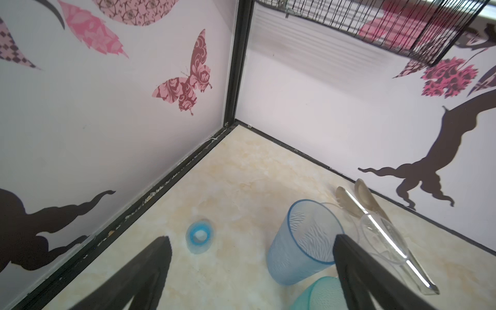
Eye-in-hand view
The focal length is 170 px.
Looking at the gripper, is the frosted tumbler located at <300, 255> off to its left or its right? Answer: For the frosted tumbler located at <300, 255>, it's right.
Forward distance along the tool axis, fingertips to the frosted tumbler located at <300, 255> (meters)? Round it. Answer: 0.08 m from the fingertips.
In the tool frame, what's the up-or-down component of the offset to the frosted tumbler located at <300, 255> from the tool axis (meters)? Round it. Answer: 0.12 m down in the wrist view.
